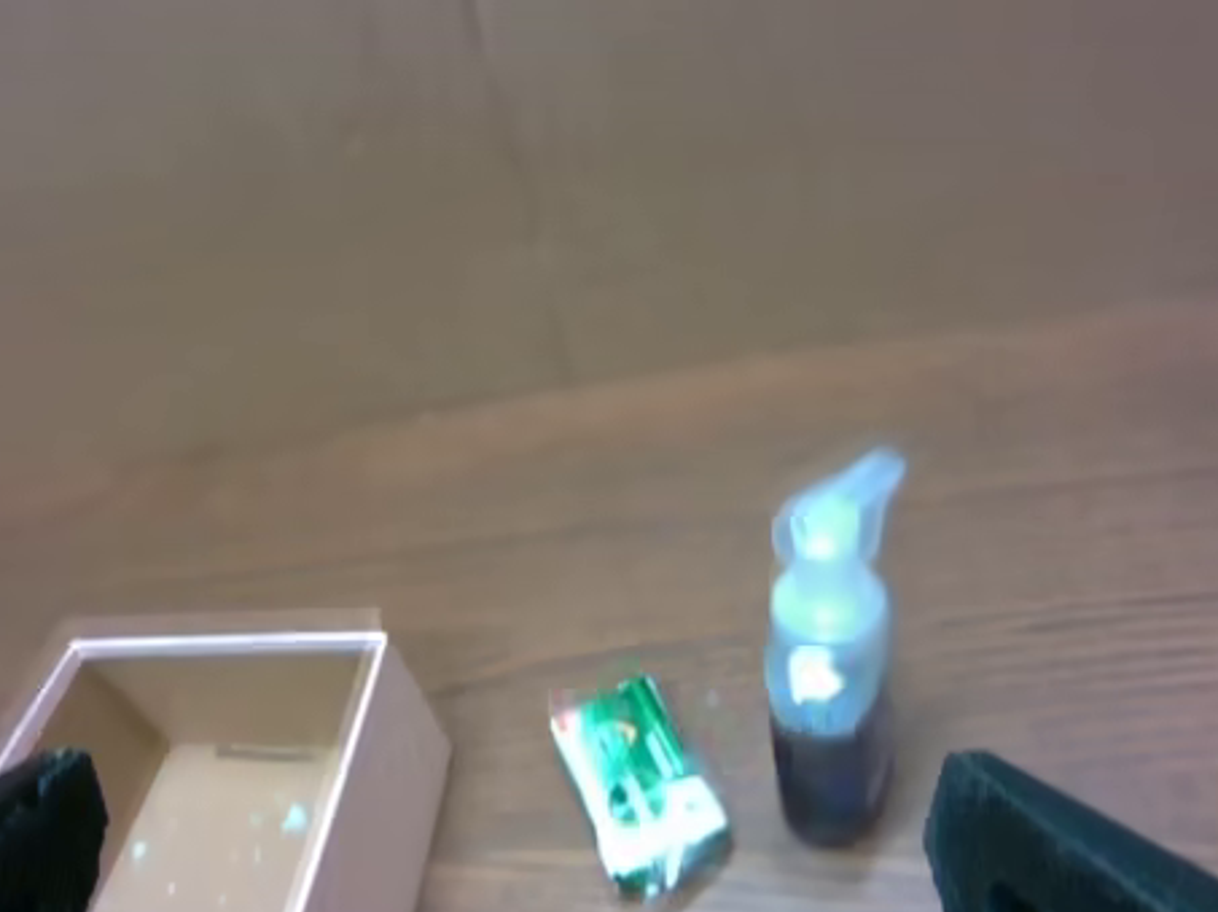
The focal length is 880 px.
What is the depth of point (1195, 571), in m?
0.426
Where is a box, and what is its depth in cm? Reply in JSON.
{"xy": [251, 722], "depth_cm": 48.4}
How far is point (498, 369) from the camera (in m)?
0.681
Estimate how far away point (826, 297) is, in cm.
60.7
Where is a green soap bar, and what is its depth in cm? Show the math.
Pixel: (657, 816)
Edges: (606, 693), (682, 883)
Span in the image = sqrt((682 - 606)^2 + (883 - 693)^2) = 205 px
True span: about 9.4 cm
Distance from the camera = focal length * true span / span in the image = 880 * 9.4 / 205 = 40.4 cm
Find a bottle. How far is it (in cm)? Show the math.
Pixel: (829, 714)
Edges: (768, 644), (889, 649)
Span in the image = sqrt((889 - 768)^2 + (649 - 644)^2) = 121 px
True span: about 4.2 cm
Distance from the camera = focal length * true span / span in the image = 880 * 4.2 / 121 = 30.5 cm
